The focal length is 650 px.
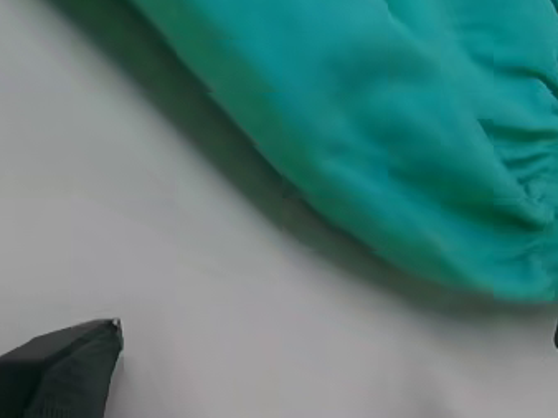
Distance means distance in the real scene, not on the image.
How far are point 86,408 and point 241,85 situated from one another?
6.2 cm

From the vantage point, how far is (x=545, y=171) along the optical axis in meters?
0.164

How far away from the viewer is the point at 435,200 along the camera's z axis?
0.418 ft

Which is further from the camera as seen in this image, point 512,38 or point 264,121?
point 512,38

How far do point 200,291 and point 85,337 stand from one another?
0.039 meters

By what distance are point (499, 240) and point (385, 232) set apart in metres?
0.026

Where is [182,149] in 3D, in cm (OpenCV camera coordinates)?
(-1.9, -1.2, 13.1)

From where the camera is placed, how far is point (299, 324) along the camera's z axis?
0.434 ft

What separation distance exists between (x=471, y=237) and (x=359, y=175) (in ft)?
0.085

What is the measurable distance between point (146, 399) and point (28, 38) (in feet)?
0.221

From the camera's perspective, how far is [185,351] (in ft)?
0.382

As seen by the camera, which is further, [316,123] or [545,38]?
[545,38]

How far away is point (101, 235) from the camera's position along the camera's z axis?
0.380ft

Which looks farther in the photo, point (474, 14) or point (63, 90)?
point (474, 14)

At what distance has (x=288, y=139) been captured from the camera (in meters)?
0.121

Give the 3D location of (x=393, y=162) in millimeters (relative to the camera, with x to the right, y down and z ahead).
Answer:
(22, -9, 129)

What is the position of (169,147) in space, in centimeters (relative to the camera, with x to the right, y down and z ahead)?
(-2.1, -1.2, 12.9)

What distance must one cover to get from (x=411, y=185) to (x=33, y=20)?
77mm

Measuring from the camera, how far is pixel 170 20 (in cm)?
11.5

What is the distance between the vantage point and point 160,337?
0.115m

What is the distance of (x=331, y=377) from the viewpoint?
13.2 cm
